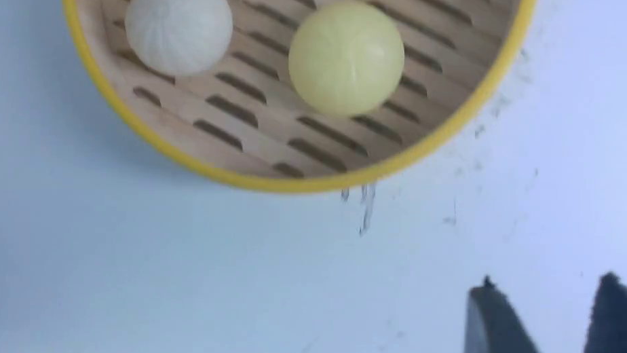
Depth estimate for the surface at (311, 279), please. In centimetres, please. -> 34.3
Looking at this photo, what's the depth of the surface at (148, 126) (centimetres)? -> 29.3
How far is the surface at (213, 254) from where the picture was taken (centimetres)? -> 34.9
